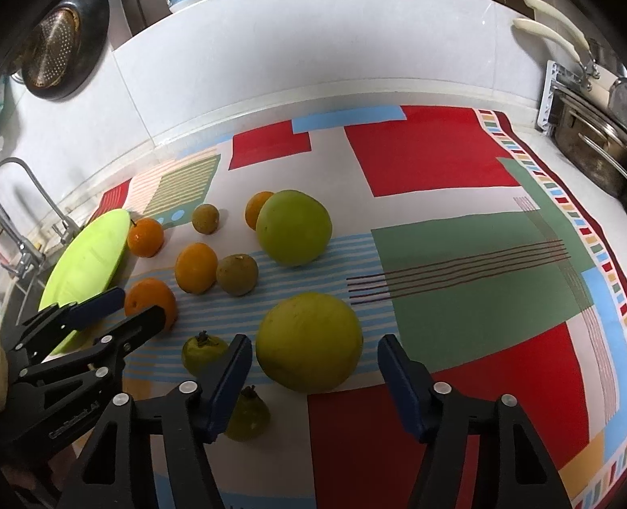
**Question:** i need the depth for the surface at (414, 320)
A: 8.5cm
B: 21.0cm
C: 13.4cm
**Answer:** C

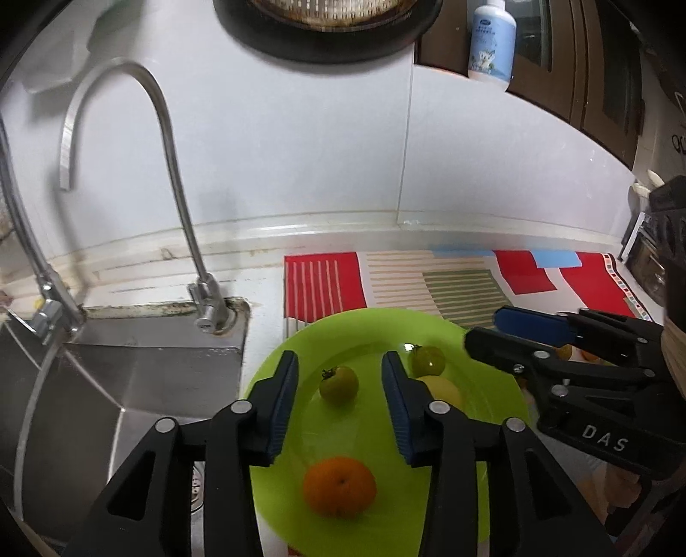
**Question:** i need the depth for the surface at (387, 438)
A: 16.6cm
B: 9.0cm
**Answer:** A

